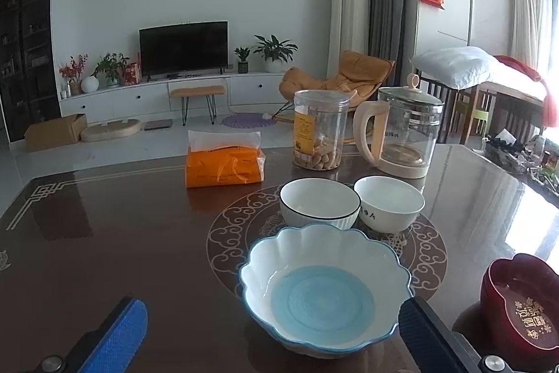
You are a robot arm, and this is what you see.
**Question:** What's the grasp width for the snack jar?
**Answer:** Around 106 mm across.

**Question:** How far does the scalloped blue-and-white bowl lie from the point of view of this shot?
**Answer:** 330 mm or so.

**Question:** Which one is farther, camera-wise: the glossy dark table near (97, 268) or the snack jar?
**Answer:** Probably the snack jar.

